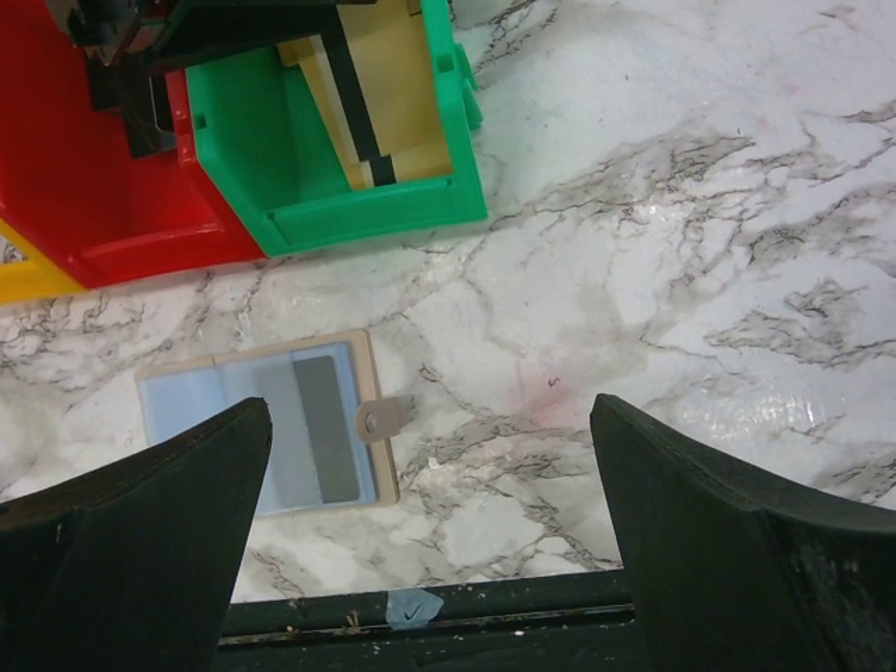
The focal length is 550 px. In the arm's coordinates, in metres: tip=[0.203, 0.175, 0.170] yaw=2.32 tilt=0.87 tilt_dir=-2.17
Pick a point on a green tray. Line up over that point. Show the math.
Green tray: pixel (266, 153)
Going straight down, the gripper lands at: (511, 366)
Error right in the image ~ -0.120 m
Error up in the image ~ 0.113 m
Image right, in the arm's axes = (cos(yaw), sin(yaw)) = (cos(2.32), sin(2.32)) = (-0.681, 0.732)
Image up, in the arm's axes = (-sin(yaw), cos(yaw)) = (-0.732, -0.681)
Move = error right * image right + error up * image up = -0.120 * (-0.681, 0.732) + 0.113 * (-0.732, -0.681) = (-0.001, -0.165) m
Target = tip + move = (0.203, 0.175) + (-0.001, -0.165) = (0.202, 0.010) m
Length of the move = sqrt((-0.001)**2 + (-0.165)**2) = 0.165 m
Lined up to begin with (within 0.02 m)? 0.165 >= 0.02, so no
